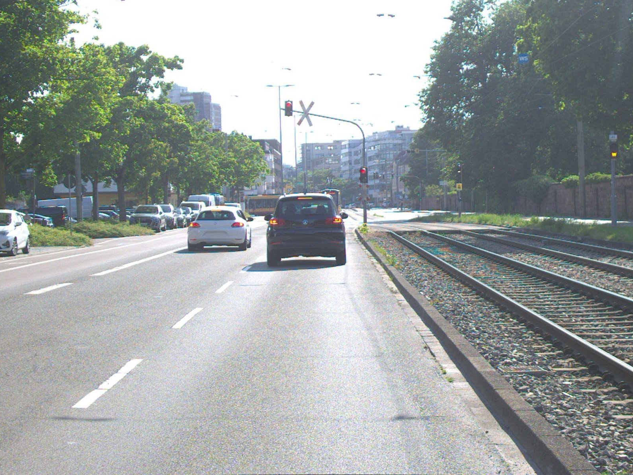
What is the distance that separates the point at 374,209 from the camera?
6538cm

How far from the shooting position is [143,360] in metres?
12.4

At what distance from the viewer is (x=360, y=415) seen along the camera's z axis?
367 inches

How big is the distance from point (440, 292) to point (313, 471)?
40.9ft

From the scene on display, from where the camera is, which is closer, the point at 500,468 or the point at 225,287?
the point at 500,468

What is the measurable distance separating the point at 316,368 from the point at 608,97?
4977 centimetres

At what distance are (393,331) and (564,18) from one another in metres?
41.6

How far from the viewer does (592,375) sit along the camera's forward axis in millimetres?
11270

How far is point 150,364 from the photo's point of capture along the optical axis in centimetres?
1202

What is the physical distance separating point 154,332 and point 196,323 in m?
1.13

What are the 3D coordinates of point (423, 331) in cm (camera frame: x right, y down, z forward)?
(116, 101, 1481)

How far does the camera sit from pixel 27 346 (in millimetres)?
13551

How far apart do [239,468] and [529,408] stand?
2.24 meters

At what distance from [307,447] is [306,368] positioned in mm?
3611

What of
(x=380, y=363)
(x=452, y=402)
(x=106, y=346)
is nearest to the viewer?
(x=452, y=402)

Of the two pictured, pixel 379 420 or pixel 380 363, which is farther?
pixel 380 363

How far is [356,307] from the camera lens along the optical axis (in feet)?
58.5

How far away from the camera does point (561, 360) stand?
11.9 m

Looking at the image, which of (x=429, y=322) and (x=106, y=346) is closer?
(x=106, y=346)

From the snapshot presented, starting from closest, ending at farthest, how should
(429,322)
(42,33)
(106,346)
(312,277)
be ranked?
(106,346), (429,322), (312,277), (42,33)

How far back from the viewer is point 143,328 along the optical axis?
15268mm

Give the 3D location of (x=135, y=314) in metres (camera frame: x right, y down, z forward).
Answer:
(-2.27, 0.95, 16.93)

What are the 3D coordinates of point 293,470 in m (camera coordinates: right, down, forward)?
(-0.13, 1.27, 7.43)
